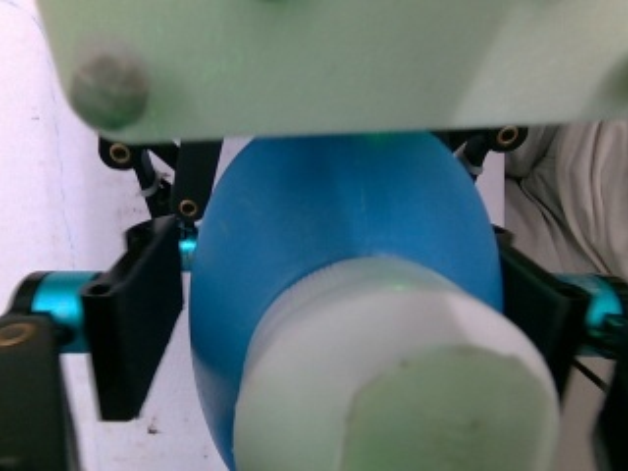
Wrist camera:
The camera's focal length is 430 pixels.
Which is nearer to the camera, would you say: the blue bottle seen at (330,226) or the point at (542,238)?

The blue bottle seen at (330,226)

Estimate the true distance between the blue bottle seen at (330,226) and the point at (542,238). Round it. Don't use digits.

Forty-three centimetres

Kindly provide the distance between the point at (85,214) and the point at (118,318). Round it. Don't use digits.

Twenty-three centimetres

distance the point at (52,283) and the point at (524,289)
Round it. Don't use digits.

Ten centimetres

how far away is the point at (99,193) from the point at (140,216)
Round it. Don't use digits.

Three centimetres

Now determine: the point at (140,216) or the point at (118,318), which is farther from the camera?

The point at (140,216)

